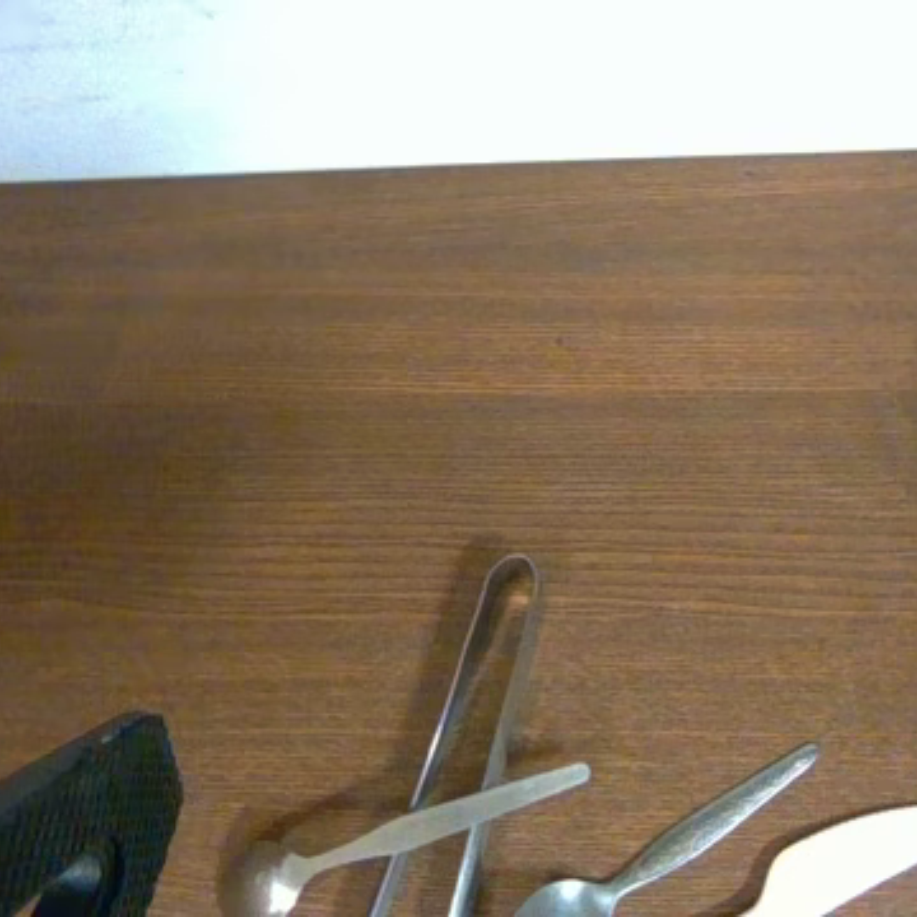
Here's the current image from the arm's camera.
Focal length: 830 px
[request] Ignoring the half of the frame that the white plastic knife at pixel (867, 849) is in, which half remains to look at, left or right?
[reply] left
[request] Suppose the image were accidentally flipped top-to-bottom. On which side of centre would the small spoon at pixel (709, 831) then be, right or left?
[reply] right
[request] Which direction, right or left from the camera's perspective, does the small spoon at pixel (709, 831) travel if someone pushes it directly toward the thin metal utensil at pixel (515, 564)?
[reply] left
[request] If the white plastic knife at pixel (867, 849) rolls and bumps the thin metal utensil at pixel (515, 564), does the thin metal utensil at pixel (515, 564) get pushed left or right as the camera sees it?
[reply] left
